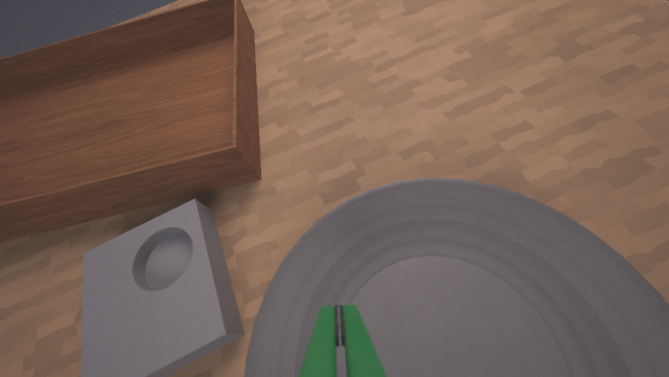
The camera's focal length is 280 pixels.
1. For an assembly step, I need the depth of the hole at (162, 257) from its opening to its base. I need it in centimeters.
About 1 centimetre
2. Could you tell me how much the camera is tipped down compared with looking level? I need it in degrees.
About 60 deg
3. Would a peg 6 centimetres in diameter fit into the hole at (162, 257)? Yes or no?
No
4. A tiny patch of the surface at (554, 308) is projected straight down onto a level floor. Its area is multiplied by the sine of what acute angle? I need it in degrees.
About 67 deg
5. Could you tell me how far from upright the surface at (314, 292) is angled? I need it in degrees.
About 59 deg
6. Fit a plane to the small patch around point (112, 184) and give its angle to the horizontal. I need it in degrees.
About 89 deg
